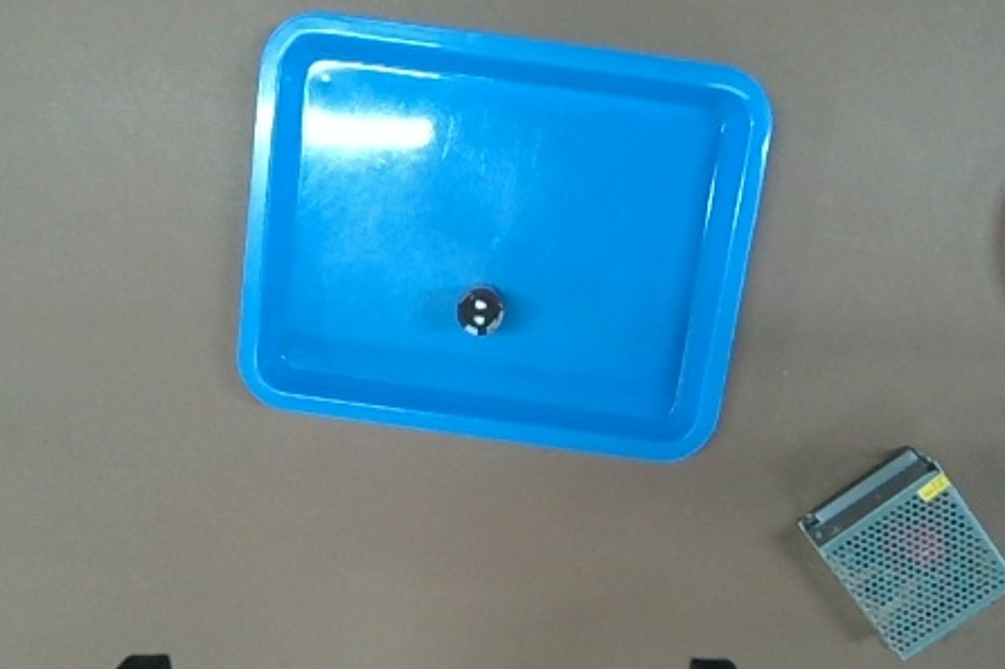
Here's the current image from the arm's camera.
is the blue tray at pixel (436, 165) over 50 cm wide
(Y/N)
N

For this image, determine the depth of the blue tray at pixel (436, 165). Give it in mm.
Close to 603 mm.

